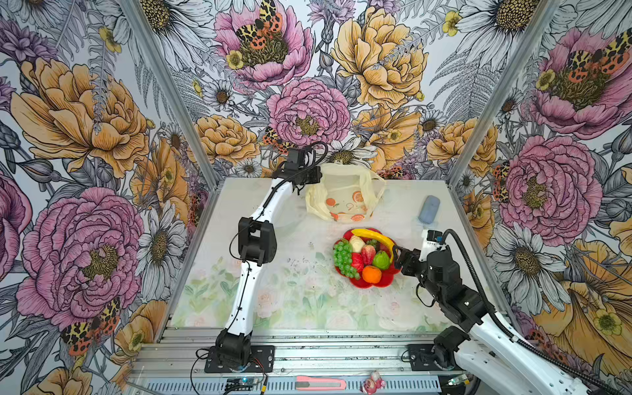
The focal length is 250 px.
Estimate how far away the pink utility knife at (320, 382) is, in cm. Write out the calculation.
Real size ~ 14.7 cm
Edge pixels: (295, 382), (346, 382)
Size in the image = 346 - 295 = 51 px
Depth = focal length * real size / size in the image = 250 * 14.7 / 51 = 72.1 cm
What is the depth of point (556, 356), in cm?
72.7
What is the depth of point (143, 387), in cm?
71.1
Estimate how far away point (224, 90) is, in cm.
92.7
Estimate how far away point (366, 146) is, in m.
1.122
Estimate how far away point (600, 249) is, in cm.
61.3
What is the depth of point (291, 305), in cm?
86.0
